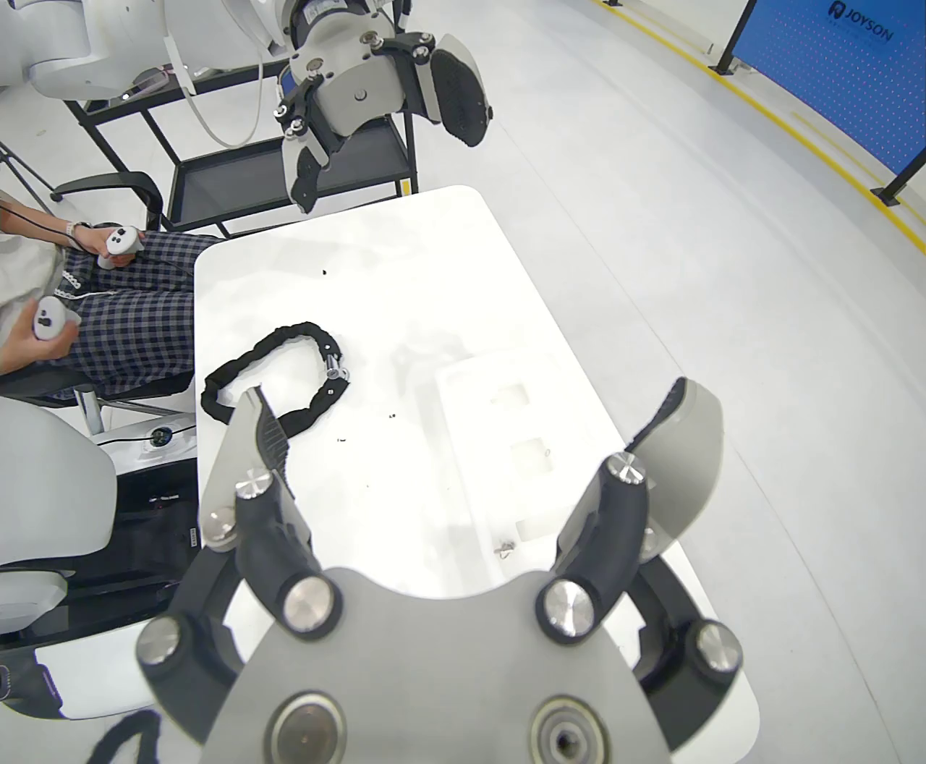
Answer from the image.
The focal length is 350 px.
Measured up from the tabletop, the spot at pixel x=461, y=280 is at 0 in.
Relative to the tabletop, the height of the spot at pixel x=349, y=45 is 16 in.
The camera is 20 in above the tabletop.
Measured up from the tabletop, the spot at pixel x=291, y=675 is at 17 in.
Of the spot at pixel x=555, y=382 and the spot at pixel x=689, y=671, the spot at pixel x=555, y=382 is lower.
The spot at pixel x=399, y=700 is 17 in above the tabletop.
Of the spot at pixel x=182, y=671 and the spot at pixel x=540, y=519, the spot at pixel x=540, y=519 is lower.
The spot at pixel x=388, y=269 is 0 in above the tabletop.
